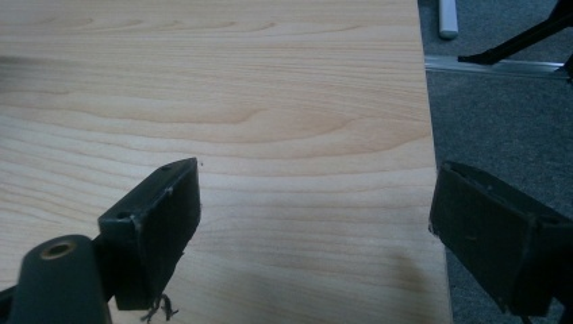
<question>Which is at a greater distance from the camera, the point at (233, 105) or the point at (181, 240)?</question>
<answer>point at (233, 105)</answer>
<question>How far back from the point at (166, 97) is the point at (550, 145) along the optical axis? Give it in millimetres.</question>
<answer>661</answer>
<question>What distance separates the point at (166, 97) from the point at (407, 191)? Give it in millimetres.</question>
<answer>149</answer>
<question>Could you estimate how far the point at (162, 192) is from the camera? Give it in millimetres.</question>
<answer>73</answer>
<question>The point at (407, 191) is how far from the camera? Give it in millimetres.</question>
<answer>130</answer>
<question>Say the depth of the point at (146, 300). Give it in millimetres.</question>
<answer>67</answer>
